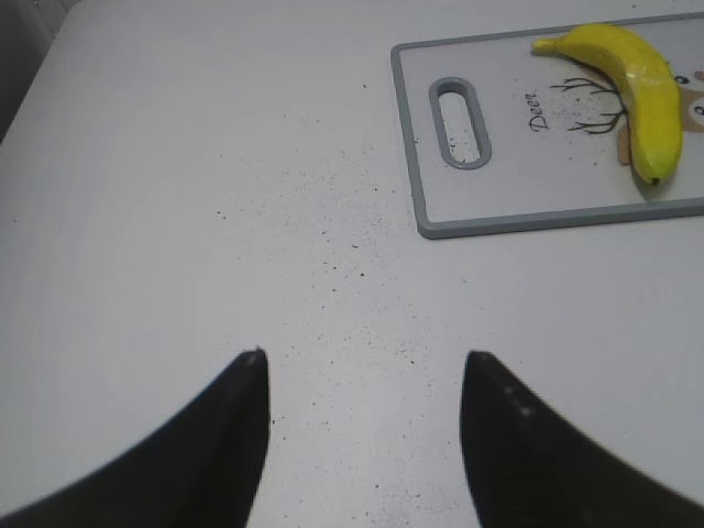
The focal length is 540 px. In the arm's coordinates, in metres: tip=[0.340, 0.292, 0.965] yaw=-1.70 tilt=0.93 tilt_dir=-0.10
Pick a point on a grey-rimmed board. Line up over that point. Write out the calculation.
Grey-rimmed board: at (551, 175)
Spot straight below the gripper: (368, 519)
Error right in the image: about 0.141 m
Error up in the image: about 0.236 m
Image right, in the arm's axes = (cos(yaw), sin(yaw)) = (cos(-1.70), sin(-1.70)) = (-0.129, -0.992)
Image up, in the arm's axes = (-sin(yaw), cos(yaw)) = (0.992, -0.129)
Move = error right * image right + error up * image up = 0.141 * (-0.129, -0.992) + 0.236 * (0.992, -0.129) = (0.216, -0.170) m
Target = tip + move = (0.340, 0.292) + (0.216, -0.170) = (0.556, 0.122) m
Length of the move = sqrt(0.216^2 + (-0.170)^2) = 0.275 m
Already lined up (within 0.02 m)? 0.275 >= 0.02, so no
